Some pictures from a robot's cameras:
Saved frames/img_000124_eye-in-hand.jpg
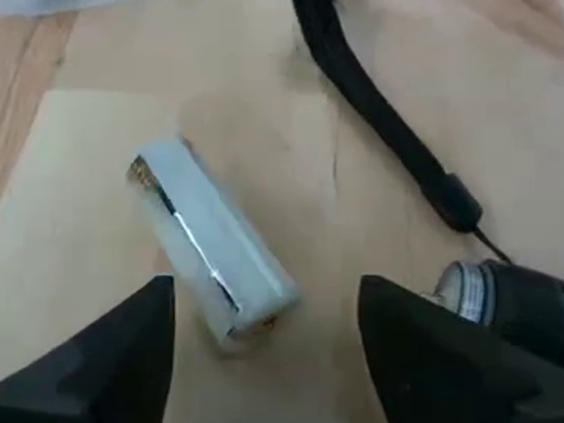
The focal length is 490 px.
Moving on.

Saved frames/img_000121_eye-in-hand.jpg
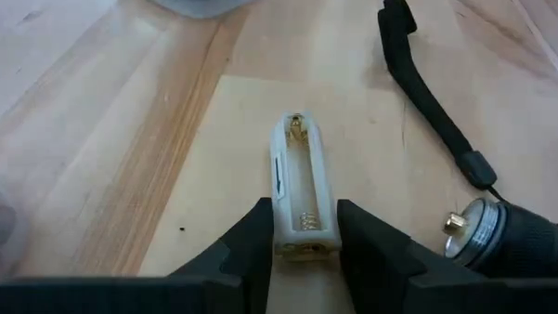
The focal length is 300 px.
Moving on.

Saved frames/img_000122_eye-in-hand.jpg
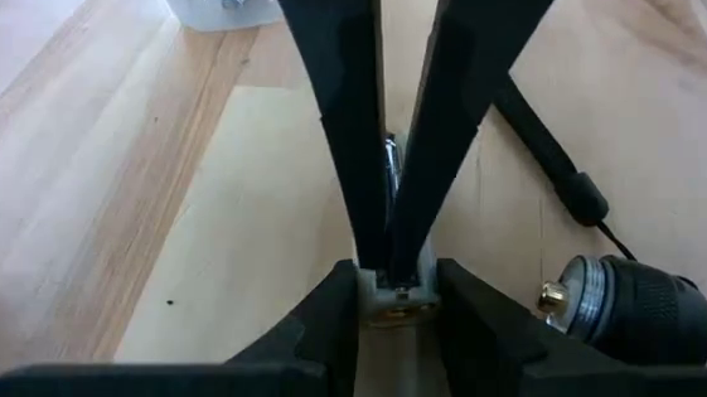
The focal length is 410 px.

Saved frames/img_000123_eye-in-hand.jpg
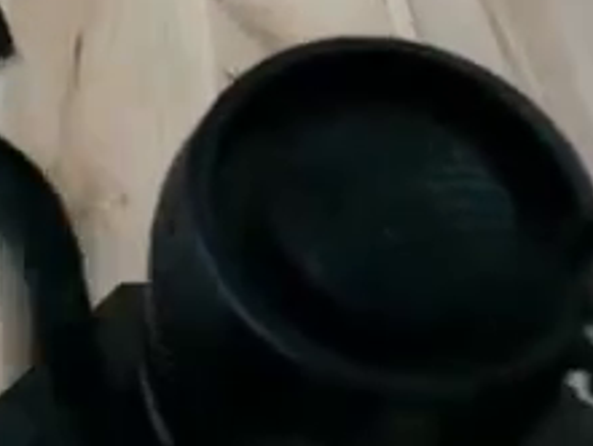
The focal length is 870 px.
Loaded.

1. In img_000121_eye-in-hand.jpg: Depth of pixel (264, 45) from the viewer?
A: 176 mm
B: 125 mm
A
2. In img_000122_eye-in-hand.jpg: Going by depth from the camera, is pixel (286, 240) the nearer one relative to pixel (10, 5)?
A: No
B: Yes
B
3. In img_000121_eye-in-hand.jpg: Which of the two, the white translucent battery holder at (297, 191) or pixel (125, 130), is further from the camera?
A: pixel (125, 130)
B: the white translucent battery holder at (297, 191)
A
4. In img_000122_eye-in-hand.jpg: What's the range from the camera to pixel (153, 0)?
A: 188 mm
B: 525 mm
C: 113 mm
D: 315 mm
A
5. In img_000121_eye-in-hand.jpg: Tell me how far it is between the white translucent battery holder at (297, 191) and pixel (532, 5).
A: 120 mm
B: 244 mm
B
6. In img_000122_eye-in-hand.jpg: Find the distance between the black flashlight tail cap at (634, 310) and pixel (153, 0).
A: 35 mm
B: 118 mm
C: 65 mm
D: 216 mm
D
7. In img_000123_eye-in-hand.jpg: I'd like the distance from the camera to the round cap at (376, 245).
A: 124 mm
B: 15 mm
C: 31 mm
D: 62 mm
D
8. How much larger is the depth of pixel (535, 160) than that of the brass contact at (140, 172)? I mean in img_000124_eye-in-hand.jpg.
25 mm
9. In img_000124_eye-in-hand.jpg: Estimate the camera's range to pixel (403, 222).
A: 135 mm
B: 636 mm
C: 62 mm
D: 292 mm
A
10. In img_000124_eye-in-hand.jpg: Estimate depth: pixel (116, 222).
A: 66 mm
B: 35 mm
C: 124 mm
C
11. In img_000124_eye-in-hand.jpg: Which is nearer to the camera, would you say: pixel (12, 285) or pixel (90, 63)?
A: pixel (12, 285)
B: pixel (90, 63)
A
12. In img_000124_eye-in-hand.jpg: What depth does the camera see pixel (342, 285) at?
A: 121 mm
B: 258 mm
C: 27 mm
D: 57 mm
A
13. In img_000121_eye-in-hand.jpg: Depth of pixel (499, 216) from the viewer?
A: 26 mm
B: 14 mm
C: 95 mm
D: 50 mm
C
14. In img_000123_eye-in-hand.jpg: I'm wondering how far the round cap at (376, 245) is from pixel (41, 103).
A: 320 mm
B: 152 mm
B
